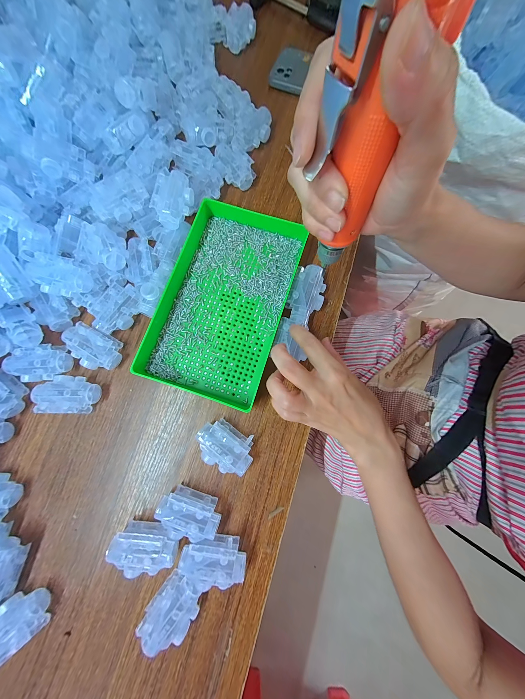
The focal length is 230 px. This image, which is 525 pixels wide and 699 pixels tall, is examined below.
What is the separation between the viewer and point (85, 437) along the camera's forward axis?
29.0cm

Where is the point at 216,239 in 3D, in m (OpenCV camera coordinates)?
(-0.064, -0.153, 0.321)

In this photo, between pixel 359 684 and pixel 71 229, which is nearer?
pixel 71 229

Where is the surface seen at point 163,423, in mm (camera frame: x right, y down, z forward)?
(-125, 94, 292)

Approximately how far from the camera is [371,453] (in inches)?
8.85

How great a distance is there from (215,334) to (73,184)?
0.276m

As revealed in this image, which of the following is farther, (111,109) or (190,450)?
(111,109)

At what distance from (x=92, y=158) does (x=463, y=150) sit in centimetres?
47.8

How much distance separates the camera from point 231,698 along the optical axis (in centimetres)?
23.8

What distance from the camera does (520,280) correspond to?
25.0cm

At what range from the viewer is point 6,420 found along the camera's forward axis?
0.282 meters

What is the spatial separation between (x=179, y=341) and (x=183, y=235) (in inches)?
5.89

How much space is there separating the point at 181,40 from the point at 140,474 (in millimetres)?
648

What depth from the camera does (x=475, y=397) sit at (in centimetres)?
28.7

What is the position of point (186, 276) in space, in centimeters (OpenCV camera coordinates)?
(-10.3, -9.9, 31.2)

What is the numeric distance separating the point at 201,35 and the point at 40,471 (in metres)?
0.682

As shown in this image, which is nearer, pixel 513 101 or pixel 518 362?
pixel 518 362

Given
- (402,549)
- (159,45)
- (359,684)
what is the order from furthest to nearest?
(359,684) > (159,45) > (402,549)

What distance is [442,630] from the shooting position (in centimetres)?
20.4

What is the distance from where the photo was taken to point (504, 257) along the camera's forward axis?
0.746ft

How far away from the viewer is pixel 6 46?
11.13 inches

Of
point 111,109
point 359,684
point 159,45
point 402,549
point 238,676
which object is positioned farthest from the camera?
point 359,684

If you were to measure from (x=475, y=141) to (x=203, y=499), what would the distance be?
499mm
